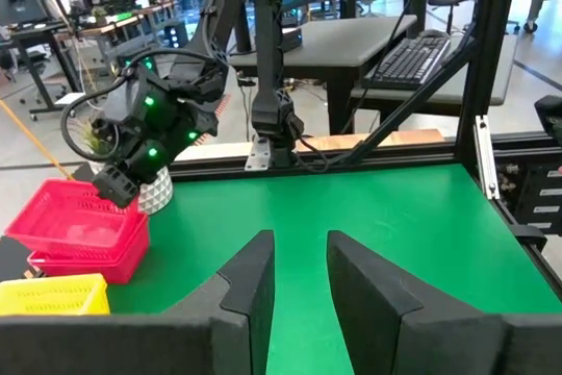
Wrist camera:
1. The red basket seen at (71,224) stays where it is. Does the yellow basket seen at (69,295) need to move up or down in the image to get there?
up
2. Given a 5 inches finger opening, is the red basket seen at (71,224) narrow enough? True or false?
false
